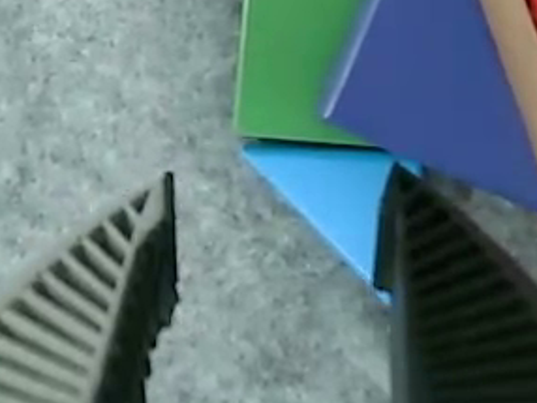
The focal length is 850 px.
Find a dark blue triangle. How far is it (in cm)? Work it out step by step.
Position in the image: (419, 85)
Edge pixels: (323, 100), (493, 39)
Span in the image = √((493 − 323)² + (100 − 39)²) = 181 px
Real span ≈ 3.1 cm
Depth = focal length × real span ÷ span in the image = 850 × 3.1 ÷ 181 = 14.6 cm
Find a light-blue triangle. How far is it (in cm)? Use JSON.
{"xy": [333, 186], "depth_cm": 15.5}
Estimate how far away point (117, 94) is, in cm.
16.9
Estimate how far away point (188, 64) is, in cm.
16.8
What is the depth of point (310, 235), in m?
0.164
